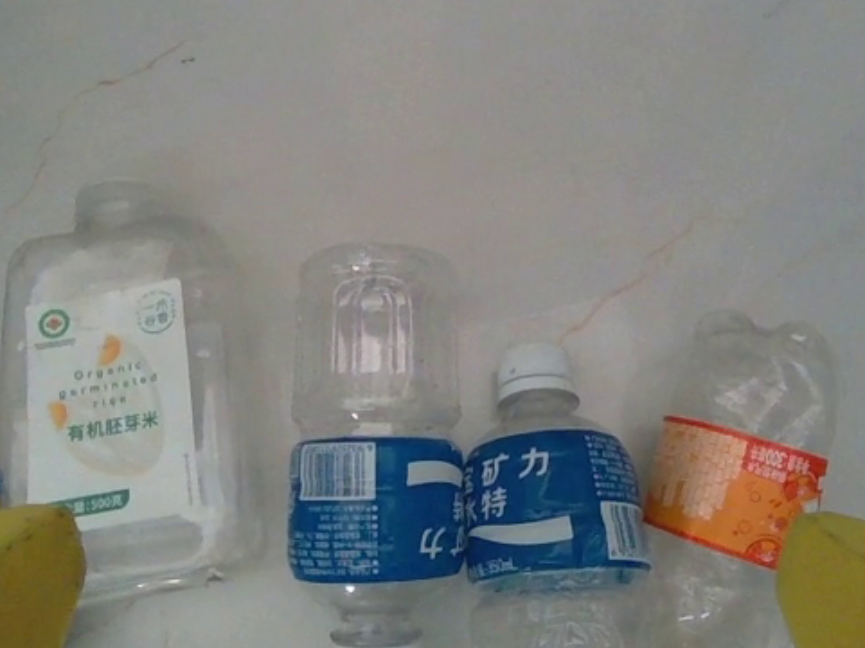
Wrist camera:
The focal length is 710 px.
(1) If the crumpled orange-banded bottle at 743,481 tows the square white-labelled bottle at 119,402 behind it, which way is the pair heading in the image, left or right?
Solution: right
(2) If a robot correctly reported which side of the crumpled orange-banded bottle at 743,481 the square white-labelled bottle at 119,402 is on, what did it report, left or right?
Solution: left
